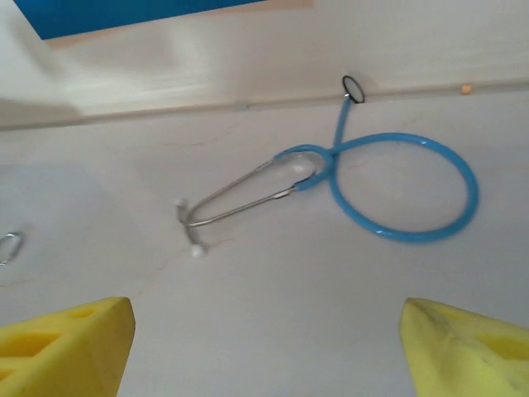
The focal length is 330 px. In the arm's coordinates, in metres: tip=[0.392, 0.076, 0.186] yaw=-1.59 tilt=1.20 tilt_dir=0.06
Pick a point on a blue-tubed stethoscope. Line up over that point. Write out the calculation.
Blue-tubed stethoscope: at (333, 161)
Spot straight below the gripper: below the picture
Gap right in the picture ~ 0.041 m
Gap up in the picture ~ 0.231 m
Picture right, in the arm's axes = (cos(yaw), sin(yaw)) = (cos(-1.59), sin(-1.59)) = (-0.019, -1.000)
Picture up, in the arm's axes = (-sin(yaw), cos(yaw)) = (1.000, -0.019)
Move = gap right * picture right + gap up * picture up = 0.041 * (-0.019, -1.000) + 0.231 * (1.000, -0.019) = (0.230, -0.045) m
Target = tip + move = (0.392, 0.076) + (0.230, -0.045) = (0.622, 0.031) m
Distance to move = sqrt(0.230**2 + (-0.045)**2) = 0.234 m
Already lined up (within 0.02 m)? 0.234 >= 0.02, so no
